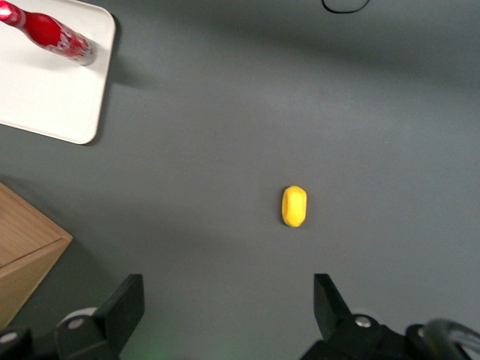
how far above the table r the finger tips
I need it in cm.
About 44.4 centimeters.

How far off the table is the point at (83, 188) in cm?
About 0.0 centimeters.

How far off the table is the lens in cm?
About 59.0 centimeters.

